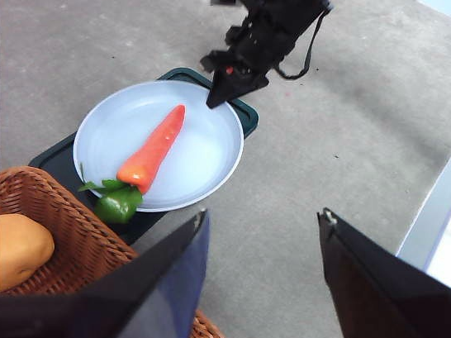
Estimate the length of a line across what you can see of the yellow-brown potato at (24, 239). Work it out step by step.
True size ≈ 5.9 cm
Edge pixels: (24, 216), (24, 279)
Size in pixels = 279 - 216 = 63 px
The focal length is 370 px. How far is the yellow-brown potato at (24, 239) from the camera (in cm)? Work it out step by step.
Depth = focal length × true size / size in pixels = 370 × 5.9 / 63 = 34.7 cm
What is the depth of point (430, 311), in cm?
6.2
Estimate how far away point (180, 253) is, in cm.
9.7
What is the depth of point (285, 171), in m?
0.501
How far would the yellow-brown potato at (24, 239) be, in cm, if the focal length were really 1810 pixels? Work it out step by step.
Depth = focal length × true size / size in pixels = 1810 × 5.9 / 63 = 169.5 cm
